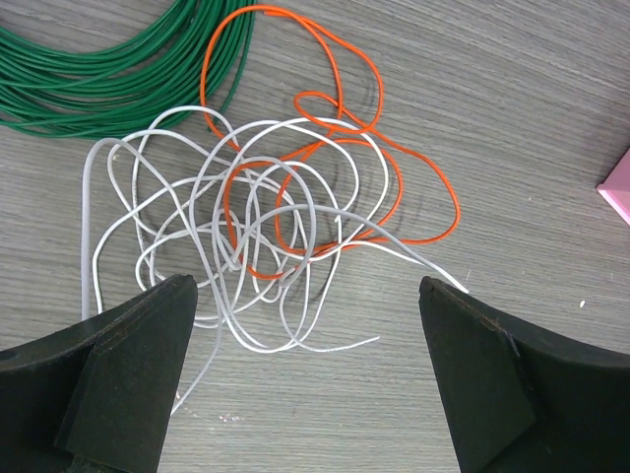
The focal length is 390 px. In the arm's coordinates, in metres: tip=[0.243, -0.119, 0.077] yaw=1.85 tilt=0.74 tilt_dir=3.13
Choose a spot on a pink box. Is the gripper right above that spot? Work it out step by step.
Pink box: pixel (615, 189)
Going straight down, the gripper lands at: (282, 256)
Gap right in the image ~ 0.214 m
Gap up in the image ~ 0.032 m
Image right, in the arm's axes = (cos(yaw), sin(yaw)) = (cos(1.85), sin(1.85)) = (-0.276, 0.961)
Image up, in the arm's axes = (-sin(yaw), cos(yaw)) = (-0.961, -0.276)
Move = gap right * image right + gap up * image up = 0.214 * (-0.276, 0.961) + 0.032 * (-0.961, -0.276) = (-0.090, 0.197) m
Goal = tip + move = (0.243, -0.119) + (-0.090, 0.197) = (0.153, 0.078) m
Length of the move = sqrt((-0.090)**2 + 0.197**2) = 0.217 m
Lined up (within 0.02 m)? 0.217 >= 0.02, so no
